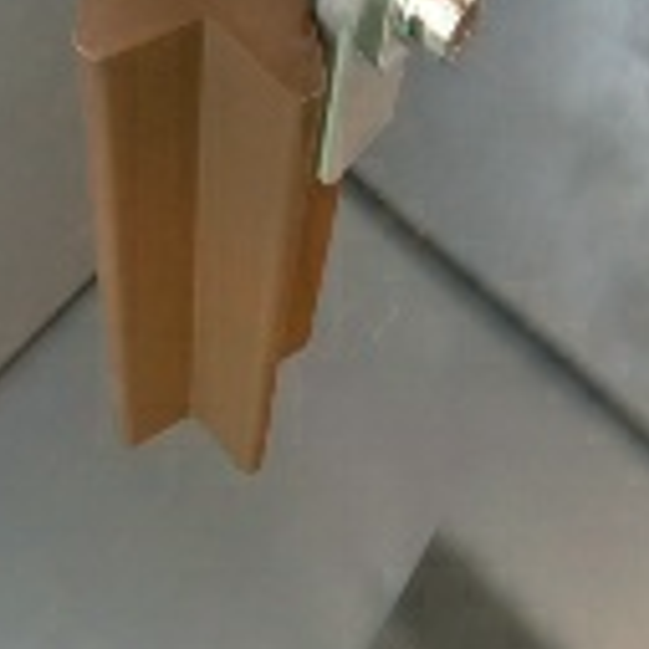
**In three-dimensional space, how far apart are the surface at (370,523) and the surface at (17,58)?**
254 millimetres

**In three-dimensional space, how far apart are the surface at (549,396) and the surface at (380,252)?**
107 millimetres

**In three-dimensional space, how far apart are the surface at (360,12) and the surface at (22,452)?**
335 millimetres

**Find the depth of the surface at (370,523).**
410 millimetres

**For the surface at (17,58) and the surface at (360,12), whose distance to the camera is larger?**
the surface at (17,58)

